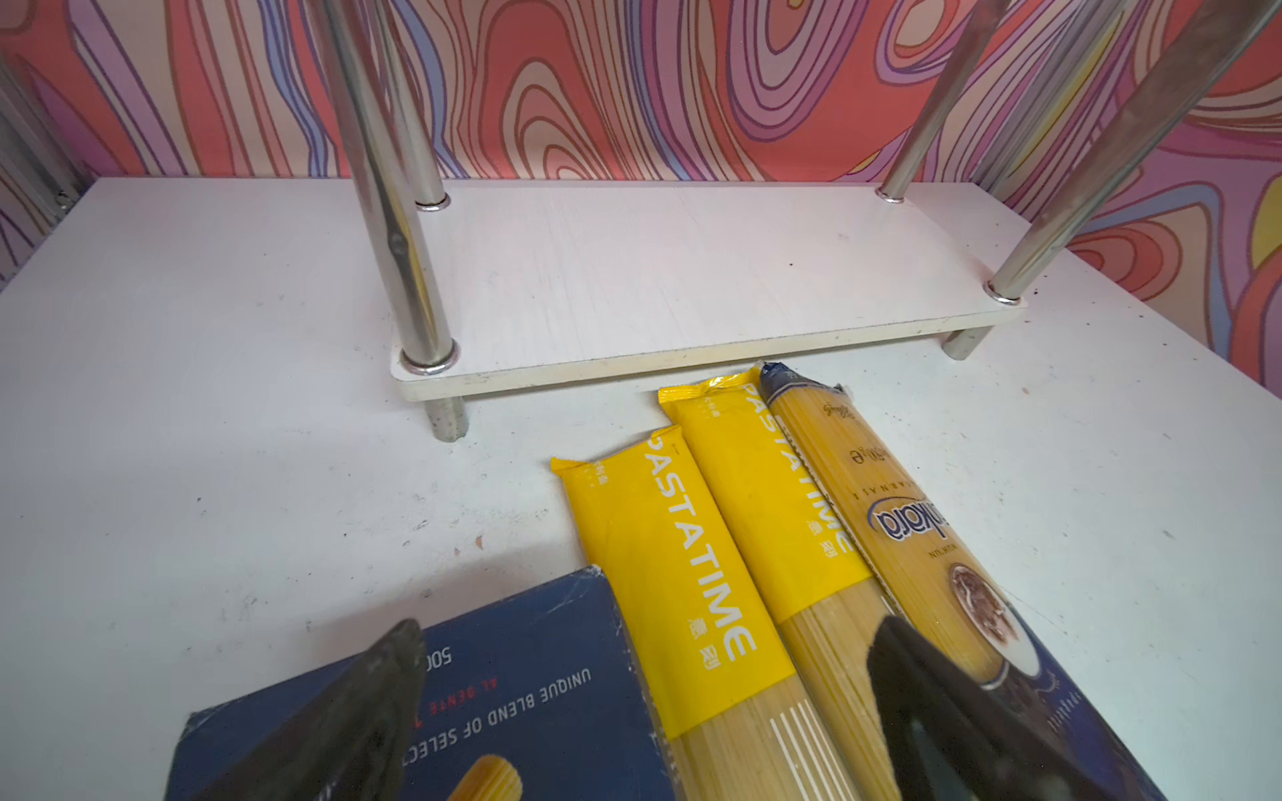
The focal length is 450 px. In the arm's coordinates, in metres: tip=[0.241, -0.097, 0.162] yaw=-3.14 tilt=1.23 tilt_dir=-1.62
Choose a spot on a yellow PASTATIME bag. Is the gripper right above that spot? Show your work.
Yellow PASTATIME bag: pixel (652, 529)
Where the gripper would land: (603, 727)
Offset right in the image ≈ 0.026 m
Offset up in the image ≈ 0.092 m
Image right, in the arm's axes = (cos(yaw), sin(yaw)) = (cos(-3.14), sin(-3.14)) = (-1.000, -0.002)
Image up, in the arm's axes = (-sin(yaw), cos(yaw)) = (0.002, -1.000)
Move = offset right * image right + offset up * image up = 0.026 * (-1.000, -0.002) + 0.092 * (0.002, -1.000) = (-0.026, -0.092) m
Target = tip + move = (0.241, -0.097) + (-0.026, -0.092) = (0.215, -0.189) m
Distance to move = sqrt((-0.026)^2 + (-0.092)^2) = 0.096 m
Lined up (within 0.02 m)? 0.096 >= 0.02, so no
